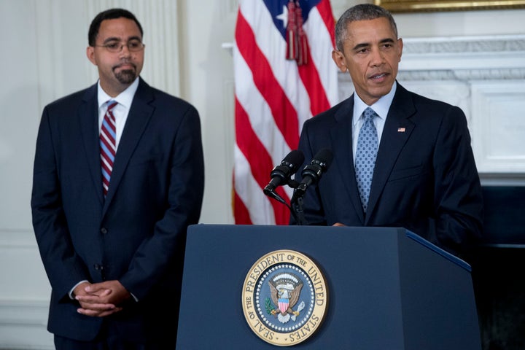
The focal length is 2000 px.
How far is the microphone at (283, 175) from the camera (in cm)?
399.1
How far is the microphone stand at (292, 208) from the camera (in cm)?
396.8
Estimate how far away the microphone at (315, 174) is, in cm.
398.6
